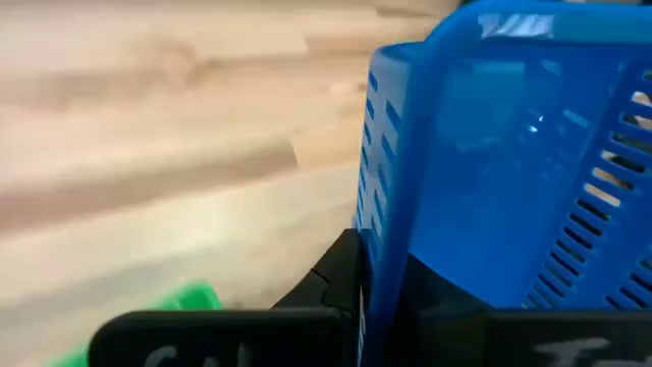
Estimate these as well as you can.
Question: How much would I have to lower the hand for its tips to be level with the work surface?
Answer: 180 millimeters.

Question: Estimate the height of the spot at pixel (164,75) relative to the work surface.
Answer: 0 millimeters.

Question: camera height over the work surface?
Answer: 280 millimeters.

